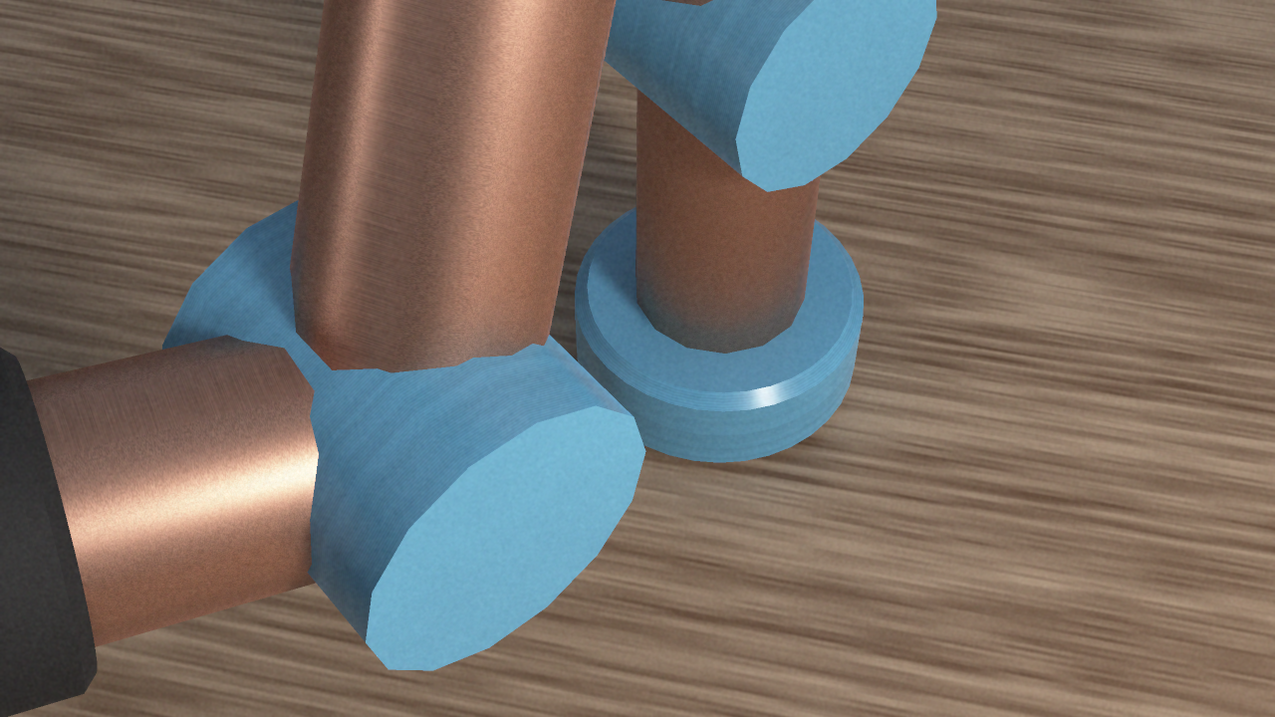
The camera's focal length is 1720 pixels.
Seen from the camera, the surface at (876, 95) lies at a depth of 17 inches.
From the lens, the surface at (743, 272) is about 19 inches away.
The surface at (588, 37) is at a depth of 12 inches.
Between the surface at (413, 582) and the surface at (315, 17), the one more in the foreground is the surface at (413, 582).
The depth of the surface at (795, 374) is 20 inches.
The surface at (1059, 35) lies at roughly 26 inches from the camera.
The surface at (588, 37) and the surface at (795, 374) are 9 inches apart.
